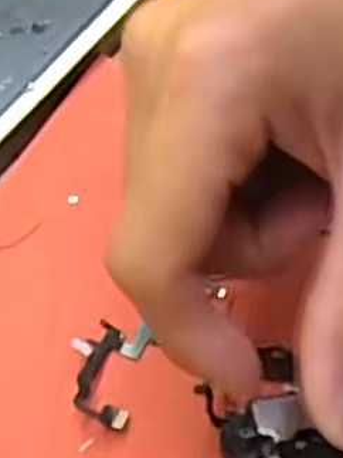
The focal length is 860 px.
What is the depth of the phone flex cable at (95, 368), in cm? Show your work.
Opposite edges: (111, 323), (111, 431)
Real size ≈ 3.0 cm
Size in pixels = 431 - 323 = 108 px
Depth = focal length × real size / size in pixels = 860 × 3.0 / 108 = 23.9 cm
